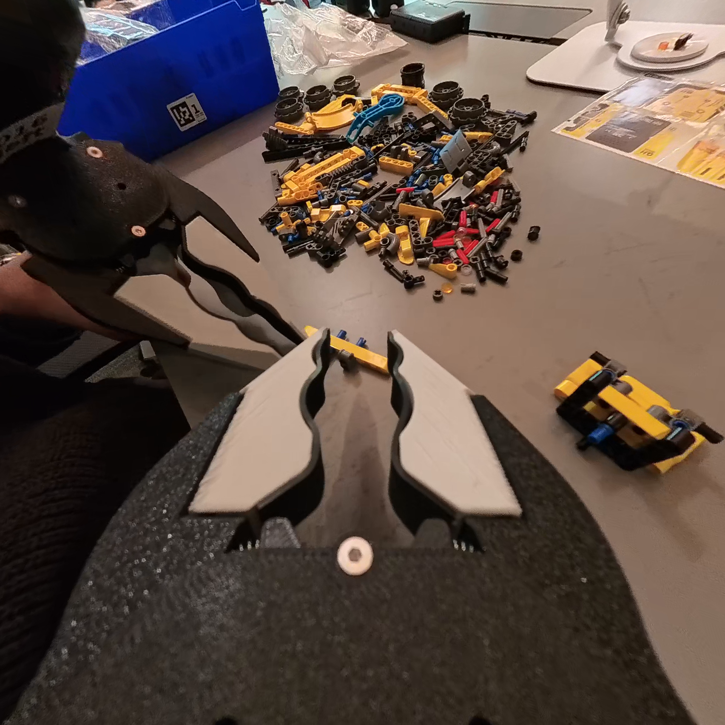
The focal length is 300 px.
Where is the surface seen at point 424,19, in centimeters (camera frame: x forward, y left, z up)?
(45.2, -9.2, 51.0)

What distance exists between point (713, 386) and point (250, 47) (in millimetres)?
585

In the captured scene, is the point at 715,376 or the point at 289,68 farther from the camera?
the point at 289,68

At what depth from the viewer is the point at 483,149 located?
0.963 ft

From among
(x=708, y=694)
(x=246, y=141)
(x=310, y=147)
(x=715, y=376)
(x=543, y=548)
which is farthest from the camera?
(x=246, y=141)

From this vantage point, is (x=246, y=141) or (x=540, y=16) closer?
(x=246, y=141)

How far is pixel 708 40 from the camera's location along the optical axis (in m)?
0.315

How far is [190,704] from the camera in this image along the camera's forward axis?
3.8 centimetres

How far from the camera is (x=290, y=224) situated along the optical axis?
283mm

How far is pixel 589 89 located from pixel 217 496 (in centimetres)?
48.6

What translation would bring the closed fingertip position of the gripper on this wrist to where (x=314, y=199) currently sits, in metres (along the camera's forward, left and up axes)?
(0.153, 0.048, 0.149)

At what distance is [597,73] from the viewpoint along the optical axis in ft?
1.071

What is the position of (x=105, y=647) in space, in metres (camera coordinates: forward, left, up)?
(0.044, 0.037, -0.041)

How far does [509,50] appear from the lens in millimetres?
400

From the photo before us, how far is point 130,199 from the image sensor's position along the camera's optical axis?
0.158 m

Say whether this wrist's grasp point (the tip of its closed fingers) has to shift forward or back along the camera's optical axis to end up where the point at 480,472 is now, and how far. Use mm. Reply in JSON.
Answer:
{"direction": "back", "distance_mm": 82}

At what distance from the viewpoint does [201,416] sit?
0.203m

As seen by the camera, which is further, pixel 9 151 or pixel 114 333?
pixel 114 333

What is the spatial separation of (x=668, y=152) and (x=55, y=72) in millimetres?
391

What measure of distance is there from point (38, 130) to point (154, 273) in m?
0.067

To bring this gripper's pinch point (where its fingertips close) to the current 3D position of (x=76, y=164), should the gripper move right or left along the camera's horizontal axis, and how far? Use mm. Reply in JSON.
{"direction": "left", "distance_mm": 140}

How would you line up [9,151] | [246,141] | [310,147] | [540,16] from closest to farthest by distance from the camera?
[9,151]
[310,147]
[246,141]
[540,16]

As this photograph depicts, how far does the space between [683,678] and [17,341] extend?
0.401 metres

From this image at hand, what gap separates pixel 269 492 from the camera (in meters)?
0.066

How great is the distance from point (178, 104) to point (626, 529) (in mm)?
602

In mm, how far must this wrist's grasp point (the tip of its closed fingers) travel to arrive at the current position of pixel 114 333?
157

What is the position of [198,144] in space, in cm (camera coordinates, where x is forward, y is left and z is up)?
(42.6, 23.0, 30.5)
